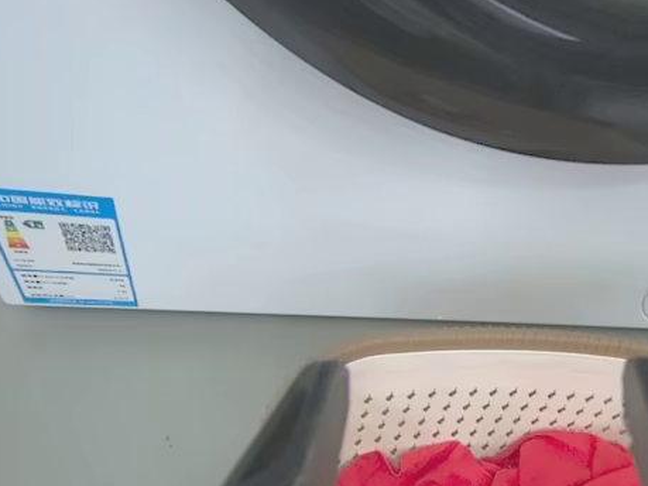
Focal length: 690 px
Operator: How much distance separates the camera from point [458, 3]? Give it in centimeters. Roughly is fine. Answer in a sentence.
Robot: The distance from the camera to point [458, 3] is 30 cm.
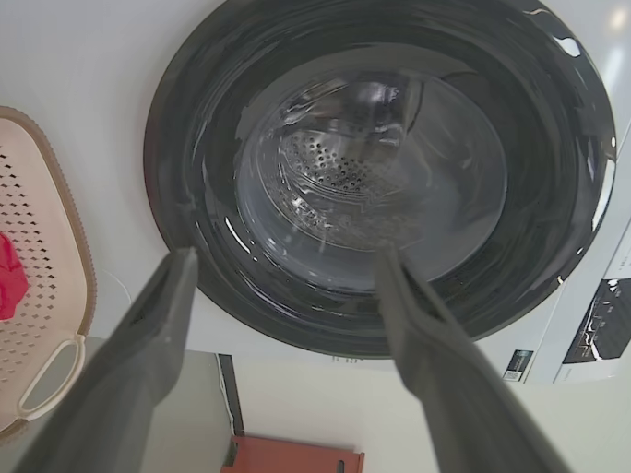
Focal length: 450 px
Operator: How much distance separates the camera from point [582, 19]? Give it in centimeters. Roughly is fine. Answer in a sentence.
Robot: The distance from the camera to point [582, 19] is 44 cm.
